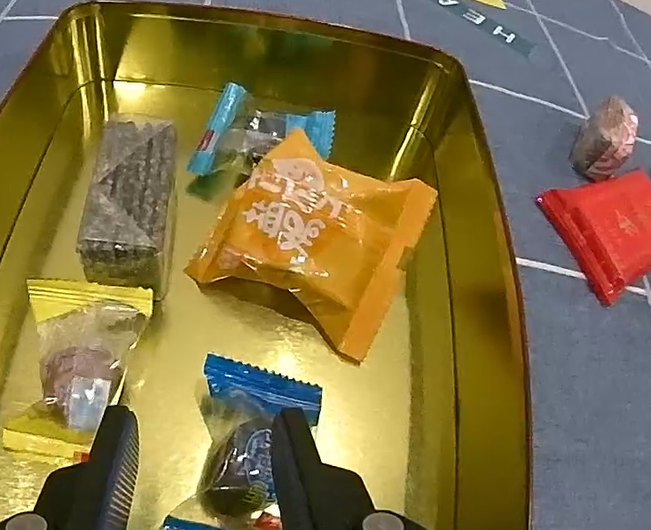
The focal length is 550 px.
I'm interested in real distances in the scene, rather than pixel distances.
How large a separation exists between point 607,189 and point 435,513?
187 mm

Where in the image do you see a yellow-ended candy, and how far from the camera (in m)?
(80, 366), 0.146 m

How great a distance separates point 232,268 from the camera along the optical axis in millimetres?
185

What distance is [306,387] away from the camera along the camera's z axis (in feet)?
0.56

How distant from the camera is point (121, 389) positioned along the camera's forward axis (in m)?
0.16

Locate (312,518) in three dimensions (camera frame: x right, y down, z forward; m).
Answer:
(-0.001, 0.042, 0.084)

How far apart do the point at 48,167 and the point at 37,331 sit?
0.250 ft

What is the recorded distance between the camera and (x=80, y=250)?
6.06 inches

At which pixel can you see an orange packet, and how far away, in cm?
(315,241), 18.0 cm

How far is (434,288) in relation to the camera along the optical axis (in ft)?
0.71

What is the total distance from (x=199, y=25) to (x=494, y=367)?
0.589 feet

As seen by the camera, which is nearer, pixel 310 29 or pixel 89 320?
pixel 89 320

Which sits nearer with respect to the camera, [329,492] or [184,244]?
[329,492]

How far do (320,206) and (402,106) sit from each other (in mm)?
99

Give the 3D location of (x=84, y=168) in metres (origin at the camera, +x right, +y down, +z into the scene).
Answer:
(-0.099, -0.042, 0.210)

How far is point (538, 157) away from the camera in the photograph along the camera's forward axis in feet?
0.93

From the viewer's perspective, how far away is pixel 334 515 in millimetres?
85

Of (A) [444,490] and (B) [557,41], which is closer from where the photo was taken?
(A) [444,490]

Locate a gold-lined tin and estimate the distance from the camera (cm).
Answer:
(484, 181), 19.2 cm

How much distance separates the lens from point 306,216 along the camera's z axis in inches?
7.07
